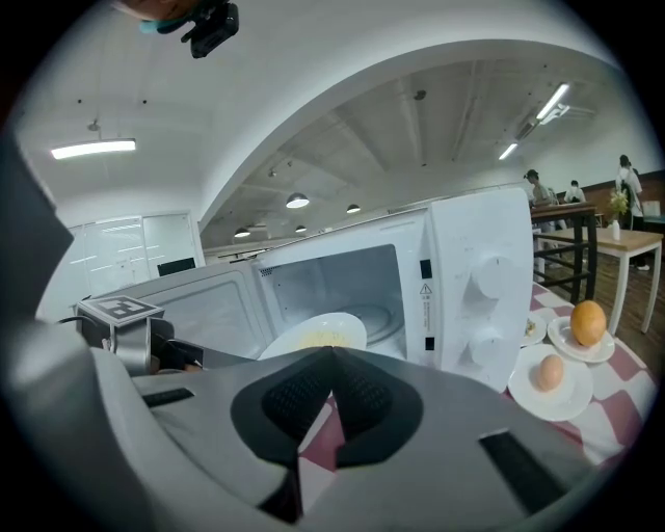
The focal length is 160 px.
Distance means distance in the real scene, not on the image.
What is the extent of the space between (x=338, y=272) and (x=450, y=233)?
1.348 feet

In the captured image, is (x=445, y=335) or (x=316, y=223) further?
(x=316, y=223)

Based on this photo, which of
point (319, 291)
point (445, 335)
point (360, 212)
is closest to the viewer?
point (445, 335)

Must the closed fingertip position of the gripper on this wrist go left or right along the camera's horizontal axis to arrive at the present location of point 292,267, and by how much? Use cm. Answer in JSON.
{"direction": "left", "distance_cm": 10.1}

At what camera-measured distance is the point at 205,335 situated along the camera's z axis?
0.761ft

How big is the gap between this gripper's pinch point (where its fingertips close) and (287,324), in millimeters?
305

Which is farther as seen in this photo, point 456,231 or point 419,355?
point 419,355

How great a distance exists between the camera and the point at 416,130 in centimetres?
235.0

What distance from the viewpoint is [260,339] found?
1.031 feet

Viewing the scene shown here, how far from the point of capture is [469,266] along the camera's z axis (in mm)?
114

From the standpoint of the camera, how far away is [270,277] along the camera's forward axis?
0.351 meters

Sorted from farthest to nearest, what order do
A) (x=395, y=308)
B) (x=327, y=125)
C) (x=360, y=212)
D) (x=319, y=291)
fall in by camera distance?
(x=360, y=212) → (x=327, y=125) → (x=319, y=291) → (x=395, y=308)

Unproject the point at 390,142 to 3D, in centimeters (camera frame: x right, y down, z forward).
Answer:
(128.6, -271.0, 278.2)

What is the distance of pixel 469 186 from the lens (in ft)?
10.408

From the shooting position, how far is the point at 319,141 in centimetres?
255.7

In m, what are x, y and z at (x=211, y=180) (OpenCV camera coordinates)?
(-1.951, -1.416, 2.001)

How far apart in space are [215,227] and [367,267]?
5113 mm

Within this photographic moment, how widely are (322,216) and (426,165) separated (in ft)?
11.633

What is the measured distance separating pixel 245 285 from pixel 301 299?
0.614 feet

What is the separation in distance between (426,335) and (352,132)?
3467 millimetres

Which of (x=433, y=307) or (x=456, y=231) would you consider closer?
(x=456, y=231)

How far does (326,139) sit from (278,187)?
1.755m

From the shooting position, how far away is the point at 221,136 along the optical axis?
1.640 m

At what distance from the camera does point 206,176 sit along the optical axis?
82.82 inches

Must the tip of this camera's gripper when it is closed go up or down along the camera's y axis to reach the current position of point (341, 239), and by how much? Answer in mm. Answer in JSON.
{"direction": "up", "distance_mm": 90}

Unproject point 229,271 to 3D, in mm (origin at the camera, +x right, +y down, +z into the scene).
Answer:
(-202, 9, 280)

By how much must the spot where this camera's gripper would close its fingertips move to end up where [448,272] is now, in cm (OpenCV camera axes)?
(11.5, -4.8, 1.8)
